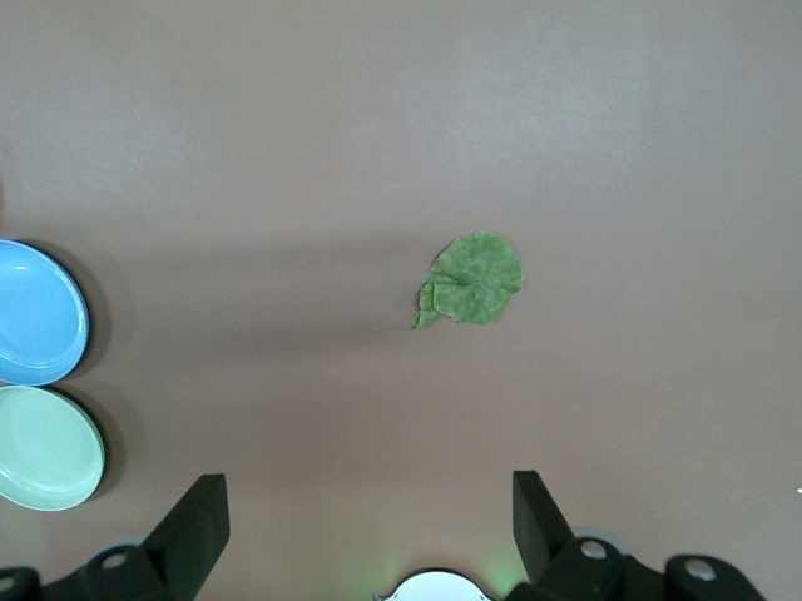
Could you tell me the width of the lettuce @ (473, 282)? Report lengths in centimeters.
About 12.0 cm, judging by the image.
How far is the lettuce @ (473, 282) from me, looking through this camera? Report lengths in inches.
Close to 22.9 in.
